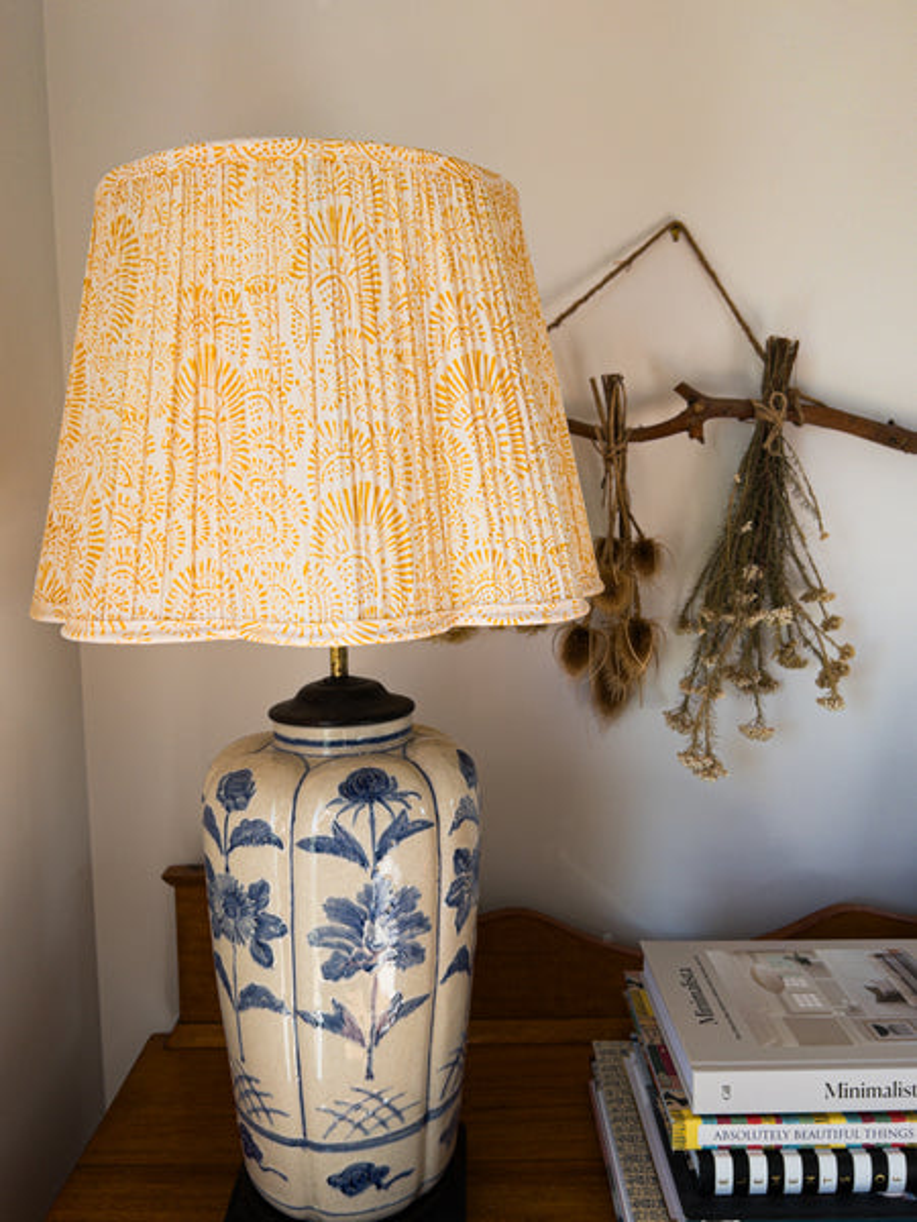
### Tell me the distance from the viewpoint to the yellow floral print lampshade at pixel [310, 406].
736 mm

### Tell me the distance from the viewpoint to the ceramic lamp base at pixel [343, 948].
853 mm

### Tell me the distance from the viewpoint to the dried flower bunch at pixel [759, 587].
1174 mm

